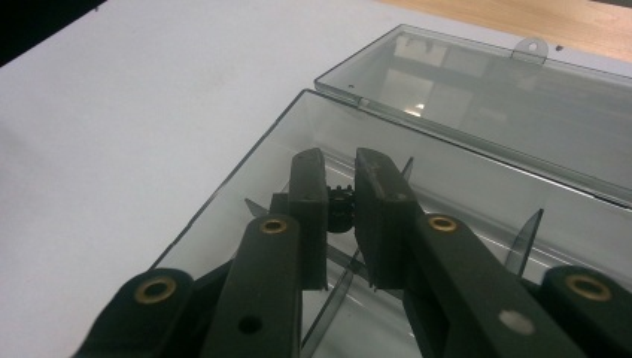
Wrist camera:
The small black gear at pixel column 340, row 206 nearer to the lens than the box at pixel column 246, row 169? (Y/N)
Y.
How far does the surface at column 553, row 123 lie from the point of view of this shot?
About 189 millimetres.
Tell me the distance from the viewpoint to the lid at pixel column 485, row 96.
About 206 millimetres.
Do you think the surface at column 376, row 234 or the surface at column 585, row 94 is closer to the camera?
The surface at column 376, row 234.
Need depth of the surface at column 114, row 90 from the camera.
About 255 millimetres.
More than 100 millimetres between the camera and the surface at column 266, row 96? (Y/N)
Y.
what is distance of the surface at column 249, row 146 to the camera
About 207 millimetres.
